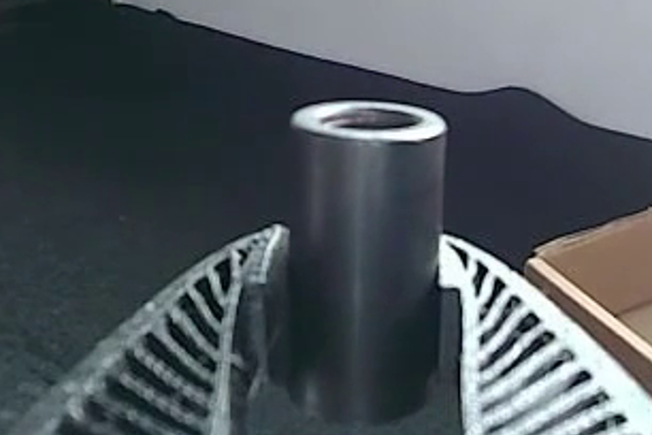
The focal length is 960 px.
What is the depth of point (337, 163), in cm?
11.5
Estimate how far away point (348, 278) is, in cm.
11.8
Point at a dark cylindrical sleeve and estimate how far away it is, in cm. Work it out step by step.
Pixel: (367, 171)
Edges: (349, 423), (373, 102)
Size in the image = √((373 - 349)² + (423 - 102)²) = 322 px
True size ≈ 4.1 cm
Depth = focal length · true size / size in the image = 960 · 4.1 / 322 = 12.2 cm
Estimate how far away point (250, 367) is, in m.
0.111
